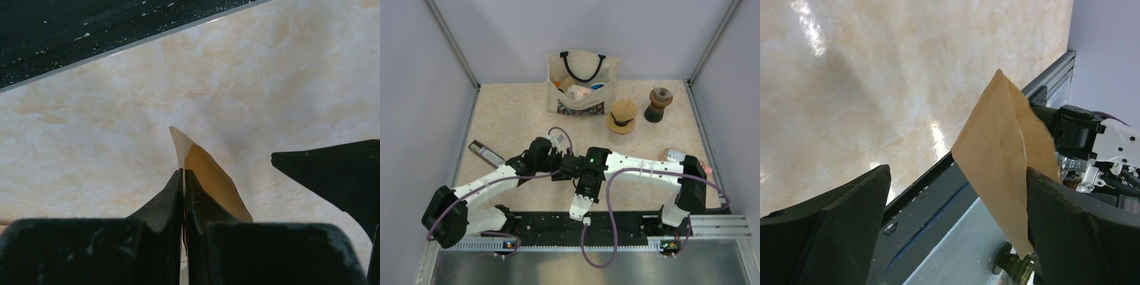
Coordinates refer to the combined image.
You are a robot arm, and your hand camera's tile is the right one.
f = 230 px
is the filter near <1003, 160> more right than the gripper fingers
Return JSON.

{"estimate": true}

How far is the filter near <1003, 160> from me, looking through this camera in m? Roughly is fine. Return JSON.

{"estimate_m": 0.15}

